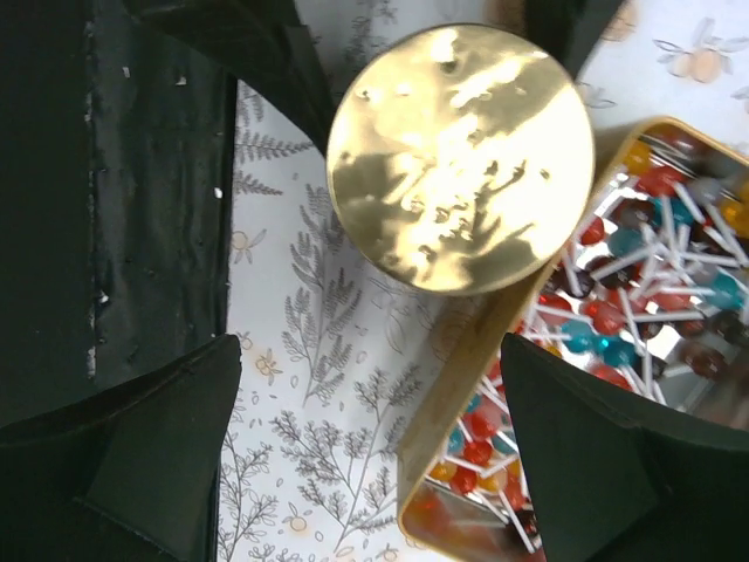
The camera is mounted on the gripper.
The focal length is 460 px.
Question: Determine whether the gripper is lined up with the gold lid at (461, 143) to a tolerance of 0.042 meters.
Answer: no

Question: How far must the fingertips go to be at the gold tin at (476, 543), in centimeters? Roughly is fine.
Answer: 14 centimeters from the fingertips.

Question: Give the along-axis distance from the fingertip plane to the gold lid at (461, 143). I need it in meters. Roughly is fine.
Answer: The gold lid at (461, 143) is 0.04 meters ahead.

